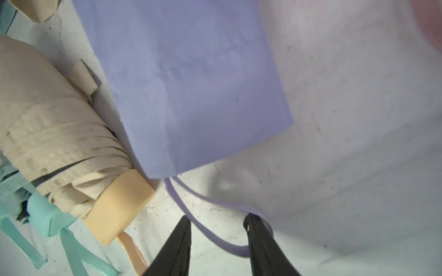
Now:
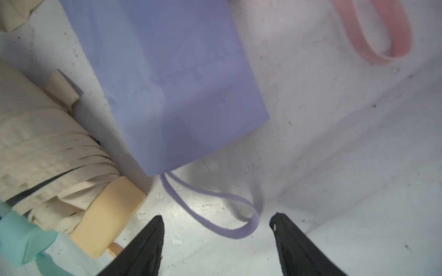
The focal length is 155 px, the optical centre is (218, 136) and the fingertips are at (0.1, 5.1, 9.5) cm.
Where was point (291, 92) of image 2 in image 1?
[324, 91]
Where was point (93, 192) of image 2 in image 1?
[103, 184]
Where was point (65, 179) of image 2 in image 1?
[78, 168]
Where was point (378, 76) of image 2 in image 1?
out of view
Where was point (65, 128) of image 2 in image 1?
[82, 118]
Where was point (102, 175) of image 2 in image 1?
[112, 167]
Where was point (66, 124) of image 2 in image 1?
[83, 113]
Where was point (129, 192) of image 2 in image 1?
[137, 186]
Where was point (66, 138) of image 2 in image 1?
[82, 127]
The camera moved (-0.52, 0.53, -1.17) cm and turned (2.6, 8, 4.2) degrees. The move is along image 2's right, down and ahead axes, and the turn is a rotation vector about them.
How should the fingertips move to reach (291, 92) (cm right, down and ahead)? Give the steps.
In image 1: (324, 91)
Lens distortion: small
Corrected for the turn = (324, 91) rotated by (-2.6, -8, -4.2) degrees = (291, 95)
Disparity in y = 95 − 92 = 3 px, too small to triangulate
Estimated depth ≈ 9.8 cm
Right of the camera ≈ 4.6 cm
Down from the camera ≈ -2.6 cm
From the fingertips = (right, down, depth) − fingertips = (4.6, -2.6, 9.8) − (0.1, 5.1, 9.5) = (4.5, -7.7, 0.3) cm
Between the fingers? no
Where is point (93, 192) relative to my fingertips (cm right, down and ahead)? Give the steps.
In image 1: (103, 184)
Lens distortion: small
Corrected for the turn = (103, 184) rotated by (-2.6, -8, -4.2) degrees = (68, 209)
Disparity in x = 68 − 93 = -25 px
Pixels from centre = 68 − 218 = -150 px
Depth = (focal length × move right − pixels from centre × move ahead) / disparity = (155 × (-0.52) − (-150) × (-1.17)) / (-25) = (-80.6 − 175.5) / (-25) = -256.1 / (-25) = 10.2 cm
Right of the camera ≈ -8.2 cm
Down from the camera ≈ 3.5 cm
From the fingertips = (right, down, depth) − fingertips = (-8.2, 3.5, 10.2) − (0.1, 5.1, 9.5) = (-8.3, -1.6, 0.7) cm
Between the fingers? no
